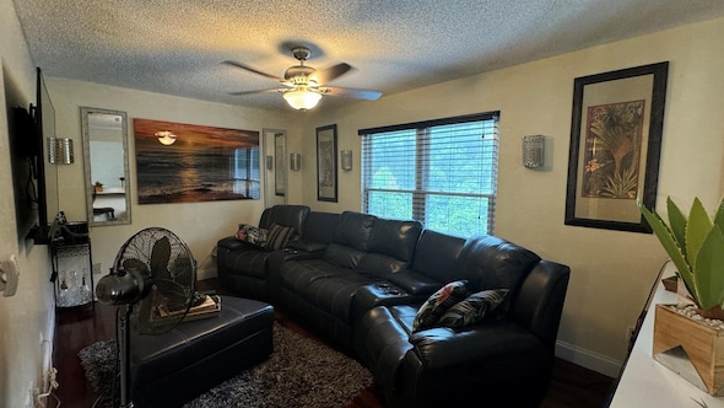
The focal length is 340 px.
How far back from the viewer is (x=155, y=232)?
1494mm

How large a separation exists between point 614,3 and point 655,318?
1.65 metres

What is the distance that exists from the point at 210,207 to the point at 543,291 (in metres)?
3.95

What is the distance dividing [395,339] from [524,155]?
1.75m

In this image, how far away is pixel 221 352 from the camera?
7.17 feet

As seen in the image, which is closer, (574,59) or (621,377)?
(621,377)

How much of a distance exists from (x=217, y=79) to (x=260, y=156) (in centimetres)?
166

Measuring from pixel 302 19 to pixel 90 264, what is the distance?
11.0ft

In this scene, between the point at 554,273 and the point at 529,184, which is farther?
the point at 529,184

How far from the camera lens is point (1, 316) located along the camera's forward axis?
1174 mm

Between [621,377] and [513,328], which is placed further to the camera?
[513,328]

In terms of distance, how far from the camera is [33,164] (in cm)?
172

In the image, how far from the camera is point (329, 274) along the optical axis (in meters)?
3.07

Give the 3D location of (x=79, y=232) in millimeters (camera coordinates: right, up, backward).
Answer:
(-2737, -281, -3344)

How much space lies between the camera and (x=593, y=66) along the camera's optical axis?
2337mm

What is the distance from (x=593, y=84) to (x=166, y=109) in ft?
13.8

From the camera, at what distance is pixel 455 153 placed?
3.29 meters

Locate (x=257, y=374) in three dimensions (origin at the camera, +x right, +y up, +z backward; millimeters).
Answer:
(-715, -1163, -2334)

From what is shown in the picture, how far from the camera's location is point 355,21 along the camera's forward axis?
6.57 ft

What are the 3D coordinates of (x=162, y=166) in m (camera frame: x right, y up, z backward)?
(-2.32, 0.43, -4.00)

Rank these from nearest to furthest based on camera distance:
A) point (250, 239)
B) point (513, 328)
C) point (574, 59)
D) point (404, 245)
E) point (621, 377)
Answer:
1. point (621, 377)
2. point (513, 328)
3. point (574, 59)
4. point (404, 245)
5. point (250, 239)

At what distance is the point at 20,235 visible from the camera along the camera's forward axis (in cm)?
153

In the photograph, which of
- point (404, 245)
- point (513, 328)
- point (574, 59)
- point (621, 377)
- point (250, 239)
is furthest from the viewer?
point (250, 239)
